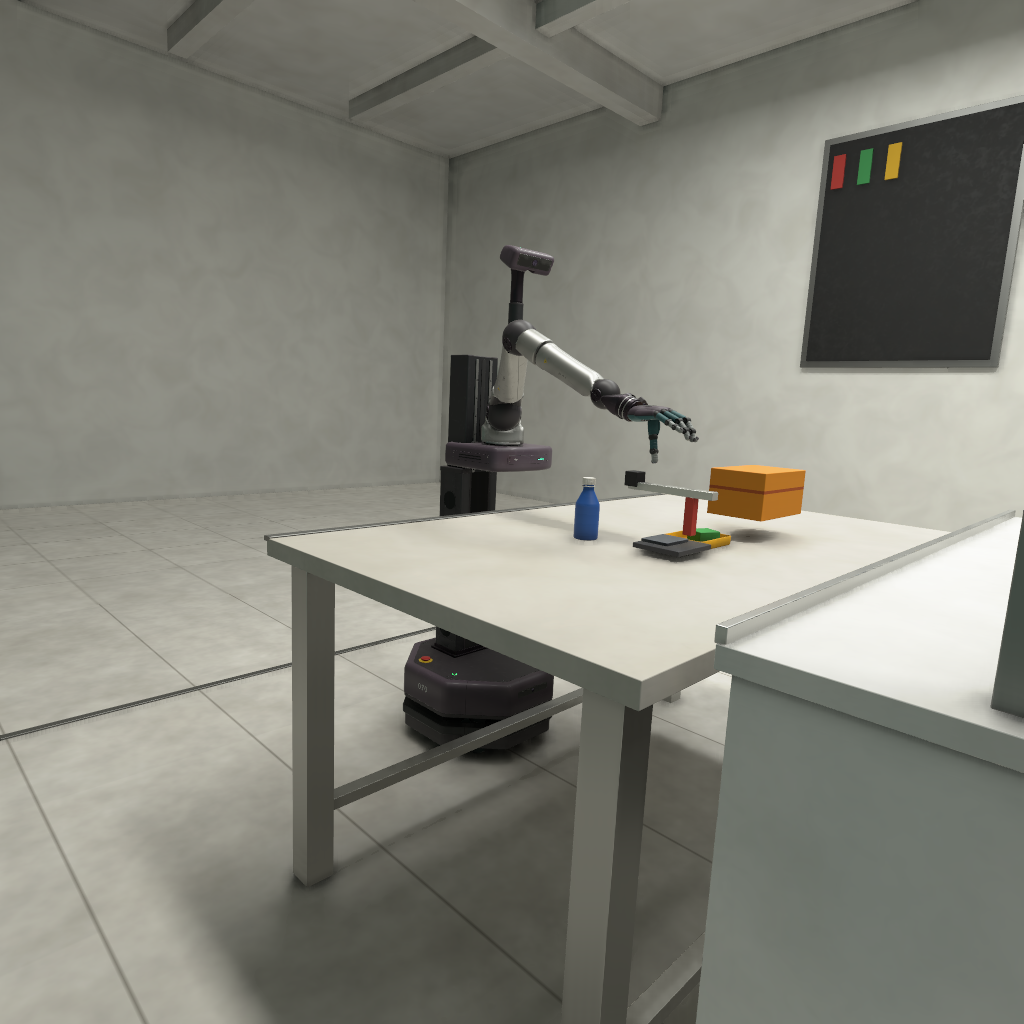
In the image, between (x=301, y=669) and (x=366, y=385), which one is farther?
(x=366, y=385)

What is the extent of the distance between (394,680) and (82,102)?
6.28 metres

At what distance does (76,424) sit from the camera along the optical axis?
20.633 ft

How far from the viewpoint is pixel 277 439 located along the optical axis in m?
7.68

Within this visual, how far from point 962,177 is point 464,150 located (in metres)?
5.64

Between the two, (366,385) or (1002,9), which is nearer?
(1002,9)

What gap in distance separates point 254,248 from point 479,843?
23.121ft

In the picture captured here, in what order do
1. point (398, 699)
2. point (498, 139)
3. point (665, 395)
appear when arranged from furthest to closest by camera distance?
1. point (498, 139)
2. point (665, 395)
3. point (398, 699)

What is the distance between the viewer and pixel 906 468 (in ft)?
17.38

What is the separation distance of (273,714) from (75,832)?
0.74m

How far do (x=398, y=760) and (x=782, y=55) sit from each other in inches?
251.98

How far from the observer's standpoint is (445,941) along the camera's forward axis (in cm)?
145.3

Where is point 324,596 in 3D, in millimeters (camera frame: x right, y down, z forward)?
(-416, 188, 1508)

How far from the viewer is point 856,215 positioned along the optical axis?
17.585 ft

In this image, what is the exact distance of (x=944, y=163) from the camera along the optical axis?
492.0 cm

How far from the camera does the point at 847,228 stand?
5414 millimetres

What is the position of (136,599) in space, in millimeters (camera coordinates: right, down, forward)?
(-2025, 472, 3663)

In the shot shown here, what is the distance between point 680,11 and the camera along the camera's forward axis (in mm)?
5280

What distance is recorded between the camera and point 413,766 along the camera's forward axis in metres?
1.80

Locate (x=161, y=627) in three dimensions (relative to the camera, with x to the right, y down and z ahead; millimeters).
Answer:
(-1681, 554, 3257)

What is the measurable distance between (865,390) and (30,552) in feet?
20.54

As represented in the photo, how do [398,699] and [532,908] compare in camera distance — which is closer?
[532,908]

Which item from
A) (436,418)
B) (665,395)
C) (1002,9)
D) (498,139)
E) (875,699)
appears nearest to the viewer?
(875,699)
